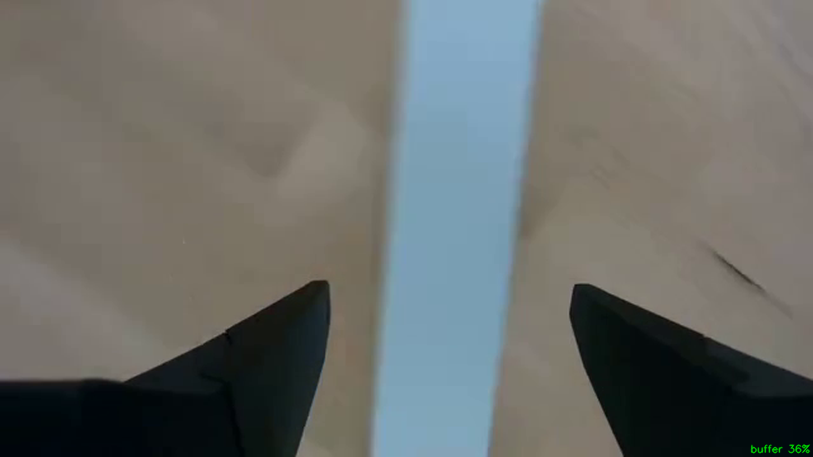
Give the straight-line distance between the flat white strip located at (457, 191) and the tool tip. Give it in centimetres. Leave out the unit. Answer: 7.4
